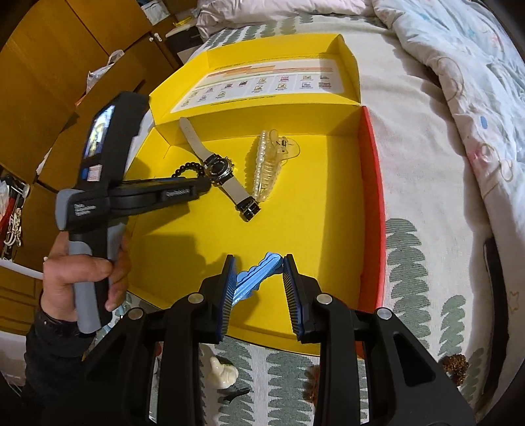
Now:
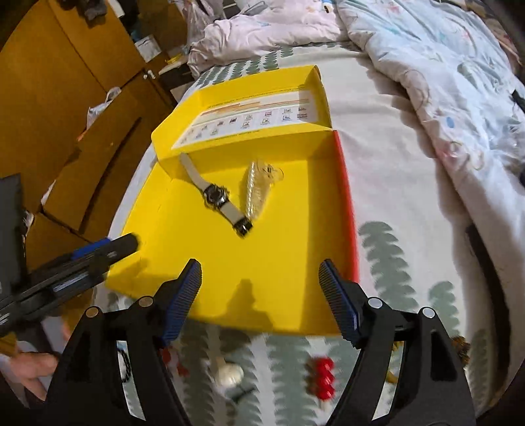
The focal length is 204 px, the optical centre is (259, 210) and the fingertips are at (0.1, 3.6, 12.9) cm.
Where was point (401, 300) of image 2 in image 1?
[415, 312]
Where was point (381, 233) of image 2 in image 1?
[405, 233]
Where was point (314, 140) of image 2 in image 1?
[338, 114]
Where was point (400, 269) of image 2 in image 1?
[419, 278]
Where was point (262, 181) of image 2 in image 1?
[274, 155]
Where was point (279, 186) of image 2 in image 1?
[292, 163]
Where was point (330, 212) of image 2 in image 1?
[352, 201]
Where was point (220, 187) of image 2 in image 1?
[223, 158]
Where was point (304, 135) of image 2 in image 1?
[326, 107]
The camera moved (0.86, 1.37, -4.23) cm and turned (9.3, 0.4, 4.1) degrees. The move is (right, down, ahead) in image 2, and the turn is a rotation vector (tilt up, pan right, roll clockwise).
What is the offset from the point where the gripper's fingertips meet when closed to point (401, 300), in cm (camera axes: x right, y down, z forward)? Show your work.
Match in image 1: (415, 312)
Lens distortion: too large to triangulate
Estimated depth ≈ 16.5 cm
Right of the camera ≈ 15.5 cm
Down from the camera ≈ 9.7 cm
From the fingertips = (right, down, depth) − fingertips = (15.5, 9.7, 16.5) − (0.1, 3.6, 12.9) = (15.4, 6.1, 3.6) cm
Would the fingertips close on that exact spot? no
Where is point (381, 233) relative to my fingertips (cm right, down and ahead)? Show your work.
Match in image 1: (405, 233)
Lens distortion: too large to triangulate
Estimated depth ≈ 21.1 cm
Right of the camera ≈ 14.7 cm
Down from the camera ≈ 2.7 cm
From the fingertips = (right, down, depth) − fingertips = (14.7, 2.7, 21.1) − (0.1, 3.6, 12.9) = (14.6, -0.9, 8.2) cm
Would the fingertips close on that exact spot? no
